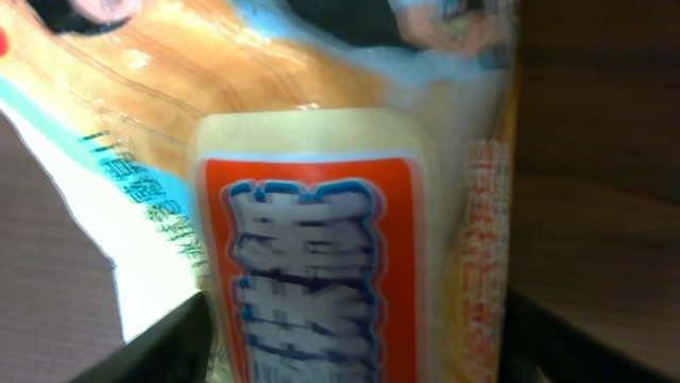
Point (265, 245) is it farther from camera than point (85, 48)?
[A] No [B] Yes
Answer: [A] No
Point (623, 243) is it farther from camera than point (37, 278)?
[A] Yes [B] No
Answer: [B] No
Point (55, 237) is it farther from camera than point (506, 333)?
[A] Yes [B] No
Answer: [A] Yes
From this vantage point, how far off is point (537, 45)?
[A] 3.6 inches [B] 5.5 inches
Answer: [A] 3.6 inches
Calculate the distance from point (37, 278) to point (265, 245).
[A] 4.0 inches [B] 7.2 inches
Answer: [A] 4.0 inches
